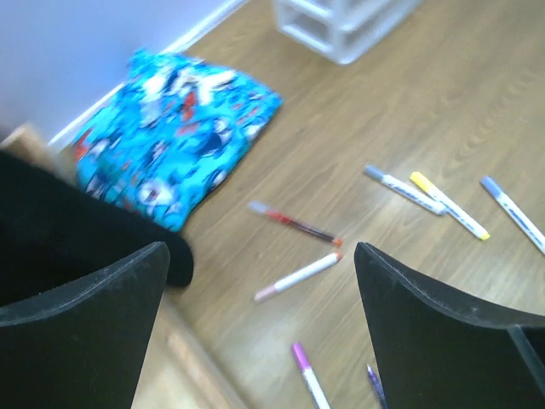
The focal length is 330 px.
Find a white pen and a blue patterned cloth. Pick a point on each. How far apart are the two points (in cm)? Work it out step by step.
White pen: at (421, 181), depth: about 45.7 cm
Blue patterned cloth: at (186, 117), depth: about 52.6 cm
Difference in the image plane: about 35.8 cm
Depth difference = 52.6 - 45.7 = 6.9 cm
Total distance = sqrt(difference in the image plane^2 + depth difference^2) = sqrt(35.8^2 + 6.9^2) = 36.5 cm
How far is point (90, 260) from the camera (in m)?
0.223
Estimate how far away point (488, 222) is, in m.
0.427
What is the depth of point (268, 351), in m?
0.404
